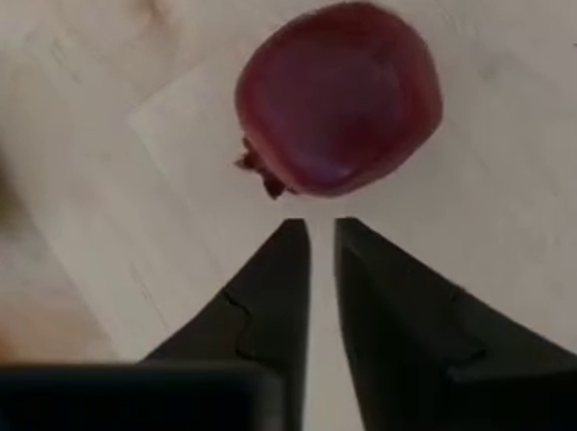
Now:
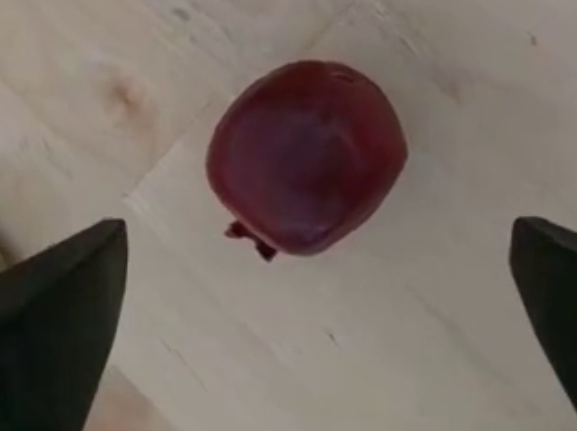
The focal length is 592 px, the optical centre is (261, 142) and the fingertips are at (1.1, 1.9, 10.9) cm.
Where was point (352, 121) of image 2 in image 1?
[401, 69]
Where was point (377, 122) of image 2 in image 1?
[423, 77]
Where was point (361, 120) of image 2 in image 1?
[409, 71]
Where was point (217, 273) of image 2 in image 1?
[207, 209]
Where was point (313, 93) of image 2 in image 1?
[370, 33]
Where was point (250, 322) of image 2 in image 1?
[230, 265]
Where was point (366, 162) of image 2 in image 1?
[404, 114]
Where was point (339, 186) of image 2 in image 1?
[370, 133]
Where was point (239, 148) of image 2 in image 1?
[278, 73]
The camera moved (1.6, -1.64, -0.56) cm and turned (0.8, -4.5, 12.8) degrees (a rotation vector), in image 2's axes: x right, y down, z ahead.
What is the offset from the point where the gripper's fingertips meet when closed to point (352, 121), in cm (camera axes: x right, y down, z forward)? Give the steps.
Match in image 1: (401, 69)
Lens distortion: small
With the camera's turn undone = (401, 69) rotated by (-0.8, 4.5, -12.8) degrees = (431, 41)
Disparity in y = 41 - 121 = -80 px
Pixels from centre = 41 - 142 = -101 px
Depth = (focal length * move down - pixels from centre * move ahead) / disparity = (592 * (-1.64) - (-101) * (-0.56)) / (-80) = (-970.88 - 56.56) / (-80) = -1027.44 / (-80) = 12.8 cm
Right of the camera = (x - centre x) * depth / focal length = (352 - 261) * 12.8 / 592 = 2.0 cm
Down from the camera = (y - centre y) * depth / focal length = (121 - 142) * 12.8 / 592 = -0.5 cm
From the fingertips = (right, down, depth) - fingertips = (2.0, -0.5, 12.8) - (1.1, 1.9, 10.9) = (0.9, -2.4, 1.9) cm
Between the fingers? no
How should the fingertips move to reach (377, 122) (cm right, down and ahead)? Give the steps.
Match in image 1: (423, 77)
Lens distortion: small
With the camera's turn undone = (423, 77) rotated by (-0.8, 4.5, -12.8) degrees = (455, 44)
Disparity in x = 455 - 377 = 78 px
Pixels from centre = 455 - 261 = 194 px
Depth = (focal length * move right - pixels from centre * move ahead) / disparity = (592 * 1.6 - 194 * (-0.56)) / 78 = (947.2 - (-108.64)) / 78 = 1055.84 / 78 = 13.5 cm
Right of the camera = (x - centre x) * depth / focal length = (377 - 261) * 13.5 / 592 = 2.6 cm
Down from the camera = (y - centre y) * depth / focal length = (122 - 142) * 13.5 / 592 = -0.5 cm
From the fingertips = (right, down, depth) - fingertips = (2.6, -0.5, 13.5) - (1.1, 1.9, 10.9) = (1.5, -2.4, 2.6) cm
Between the fingers? no
